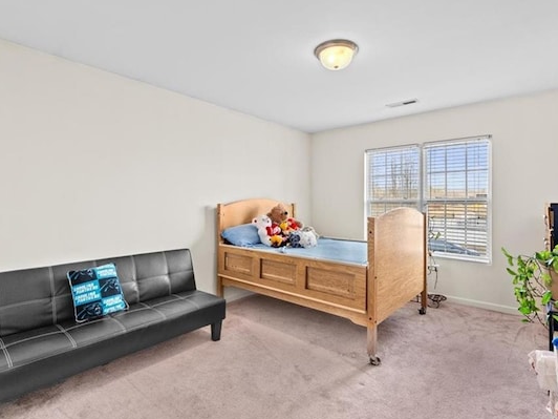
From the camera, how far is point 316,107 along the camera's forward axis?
11.8 ft

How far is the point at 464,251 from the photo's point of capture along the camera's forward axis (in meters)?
3.57

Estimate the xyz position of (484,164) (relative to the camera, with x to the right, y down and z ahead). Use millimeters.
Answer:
(2317, -508, 3399)

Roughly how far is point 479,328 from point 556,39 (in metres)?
2.43

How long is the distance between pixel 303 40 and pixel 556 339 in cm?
214

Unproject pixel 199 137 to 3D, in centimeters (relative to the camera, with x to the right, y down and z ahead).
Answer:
(-88, -80, 339)

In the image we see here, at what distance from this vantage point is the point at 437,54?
228 centimetres

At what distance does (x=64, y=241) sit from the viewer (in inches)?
95.9

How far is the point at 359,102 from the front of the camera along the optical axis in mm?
3373

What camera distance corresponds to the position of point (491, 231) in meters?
3.35

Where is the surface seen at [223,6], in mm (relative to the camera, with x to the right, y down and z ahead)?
(-315, -1164, 1762)

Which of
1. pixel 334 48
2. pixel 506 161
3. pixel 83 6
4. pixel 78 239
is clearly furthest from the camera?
pixel 506 161

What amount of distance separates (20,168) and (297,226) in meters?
2.61

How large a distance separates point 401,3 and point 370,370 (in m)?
2.37

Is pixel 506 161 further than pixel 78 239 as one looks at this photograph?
Yes

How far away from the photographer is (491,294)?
335 cm

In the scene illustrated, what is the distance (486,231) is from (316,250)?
200cm

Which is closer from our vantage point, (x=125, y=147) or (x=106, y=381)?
(x=106, y=381)

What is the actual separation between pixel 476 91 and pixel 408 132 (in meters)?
0.93

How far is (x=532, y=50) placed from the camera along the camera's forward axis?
223cm

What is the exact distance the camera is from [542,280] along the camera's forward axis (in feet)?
5.07

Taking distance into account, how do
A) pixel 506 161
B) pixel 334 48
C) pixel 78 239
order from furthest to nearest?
pixel 506 161 > pixel 78 239 > pixel 334 48

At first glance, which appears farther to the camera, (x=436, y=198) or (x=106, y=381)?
(x=436, y=198)
